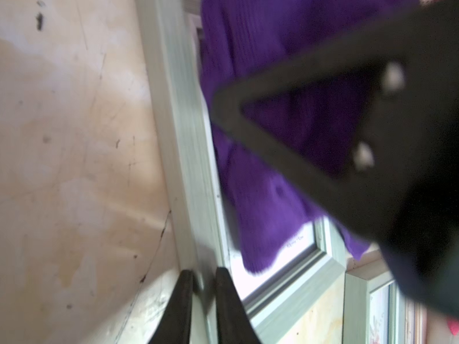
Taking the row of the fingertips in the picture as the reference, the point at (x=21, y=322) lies below it.
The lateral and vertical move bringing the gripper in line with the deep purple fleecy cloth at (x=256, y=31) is 2 centimetres right and 10 centimetres up.
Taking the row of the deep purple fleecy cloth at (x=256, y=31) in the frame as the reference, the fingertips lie below it.
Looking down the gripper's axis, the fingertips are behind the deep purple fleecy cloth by 3 centimetres.
